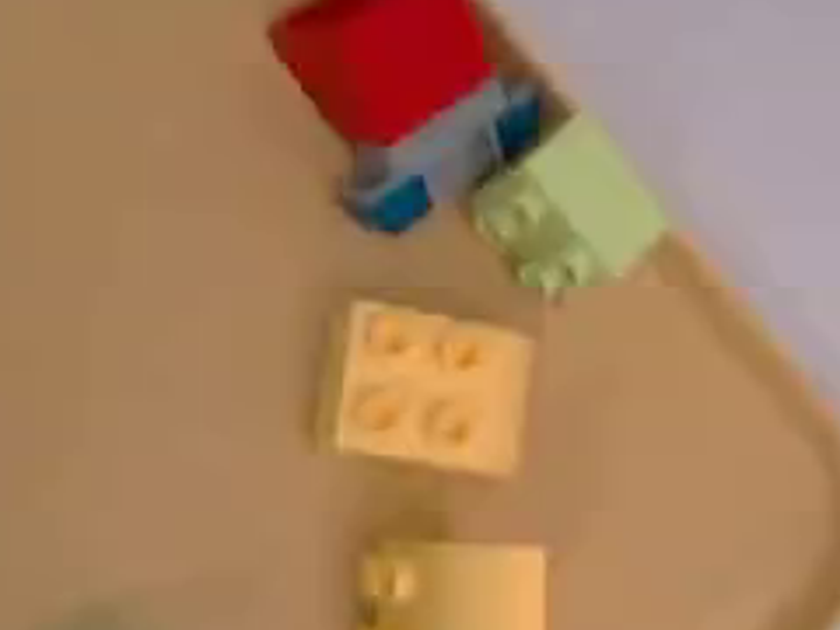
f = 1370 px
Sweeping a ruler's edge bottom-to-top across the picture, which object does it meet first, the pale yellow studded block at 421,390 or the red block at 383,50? the pale yellow studded block
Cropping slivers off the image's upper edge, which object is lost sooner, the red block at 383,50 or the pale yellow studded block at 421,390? the red block
